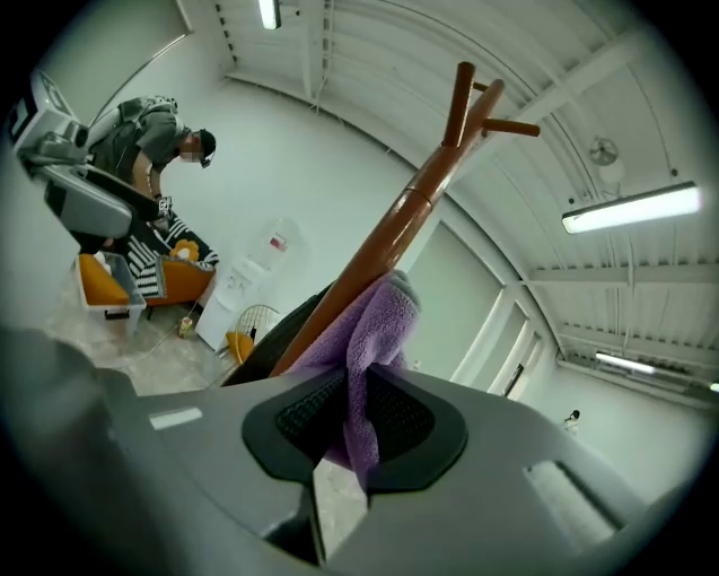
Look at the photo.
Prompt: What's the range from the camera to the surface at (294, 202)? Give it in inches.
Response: Roughly 58.2 in.

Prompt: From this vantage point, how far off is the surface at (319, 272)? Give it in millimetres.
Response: Roughly 1556 mm.

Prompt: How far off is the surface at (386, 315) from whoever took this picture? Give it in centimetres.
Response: Roughly 10.4 cm.

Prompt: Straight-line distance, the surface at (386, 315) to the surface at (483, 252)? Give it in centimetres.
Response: Roughly 242.3 cm.

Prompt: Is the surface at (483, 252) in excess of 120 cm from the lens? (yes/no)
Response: Yes.

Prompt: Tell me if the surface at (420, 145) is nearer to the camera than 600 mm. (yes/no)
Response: No.

